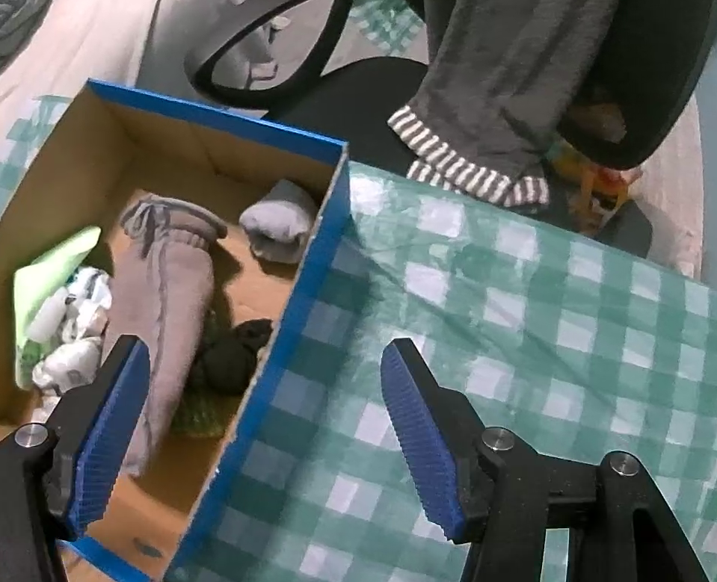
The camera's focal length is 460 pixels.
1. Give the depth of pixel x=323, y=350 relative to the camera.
35 cm
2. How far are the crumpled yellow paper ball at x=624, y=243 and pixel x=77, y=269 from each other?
Not in view
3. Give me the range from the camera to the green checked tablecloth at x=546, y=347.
35 cm
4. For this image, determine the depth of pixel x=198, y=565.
31 cm
